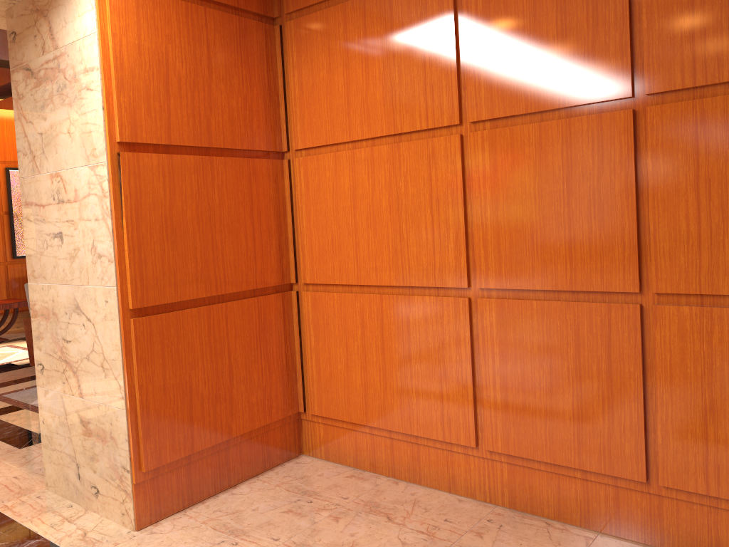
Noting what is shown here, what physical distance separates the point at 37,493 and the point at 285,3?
3.17m

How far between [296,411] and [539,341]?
66.0 inches

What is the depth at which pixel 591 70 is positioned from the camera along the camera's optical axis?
2650 millimetres

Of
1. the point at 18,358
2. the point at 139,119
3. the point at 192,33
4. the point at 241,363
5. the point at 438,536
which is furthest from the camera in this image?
the point at 18,358

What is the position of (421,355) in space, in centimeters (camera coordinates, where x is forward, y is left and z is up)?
(330, -30, -56)

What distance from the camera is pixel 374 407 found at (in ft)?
11.6

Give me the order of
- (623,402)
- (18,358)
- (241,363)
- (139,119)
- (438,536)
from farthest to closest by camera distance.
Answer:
(18,358) > (241,363) > (139,119) > (438,536) > (623,402)

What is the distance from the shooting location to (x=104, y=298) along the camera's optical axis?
10.1 ft

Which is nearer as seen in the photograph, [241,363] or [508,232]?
[508,232]

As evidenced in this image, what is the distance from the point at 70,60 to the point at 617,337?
2883mm

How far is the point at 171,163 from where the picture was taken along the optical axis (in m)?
3.21

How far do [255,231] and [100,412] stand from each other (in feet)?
4.09

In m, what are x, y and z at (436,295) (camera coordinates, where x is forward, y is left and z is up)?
(3.24, -0.37, -0.24)

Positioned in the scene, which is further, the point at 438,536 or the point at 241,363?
the point at 241,363

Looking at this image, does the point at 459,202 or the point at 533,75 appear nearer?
the point at 533,75

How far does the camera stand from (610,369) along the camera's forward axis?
269cm

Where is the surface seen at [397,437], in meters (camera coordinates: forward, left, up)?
(3.46, -0.18, -1.04)

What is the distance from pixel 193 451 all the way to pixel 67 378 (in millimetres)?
799

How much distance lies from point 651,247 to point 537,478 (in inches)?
47.9

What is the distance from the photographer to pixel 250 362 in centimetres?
360

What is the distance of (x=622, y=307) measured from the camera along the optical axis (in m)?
2.64

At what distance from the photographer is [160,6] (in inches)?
125

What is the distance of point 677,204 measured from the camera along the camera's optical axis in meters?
2.48
